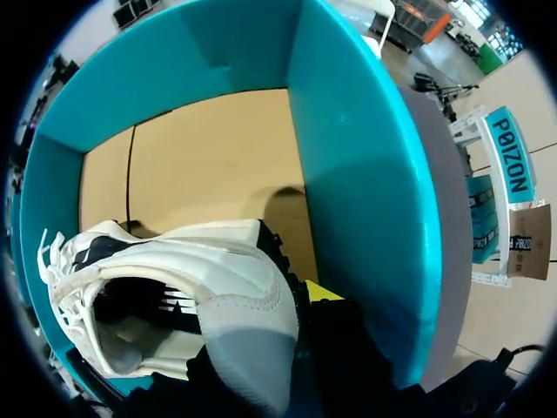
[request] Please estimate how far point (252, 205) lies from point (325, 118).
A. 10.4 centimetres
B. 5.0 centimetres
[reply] A
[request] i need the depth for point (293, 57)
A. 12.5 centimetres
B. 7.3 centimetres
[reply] A
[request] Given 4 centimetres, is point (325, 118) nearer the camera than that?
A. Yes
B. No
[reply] B
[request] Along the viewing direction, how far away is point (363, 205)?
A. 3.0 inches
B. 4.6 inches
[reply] A
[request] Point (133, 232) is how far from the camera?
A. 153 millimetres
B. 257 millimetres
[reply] A
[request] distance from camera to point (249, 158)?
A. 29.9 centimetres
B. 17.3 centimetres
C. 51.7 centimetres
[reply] B
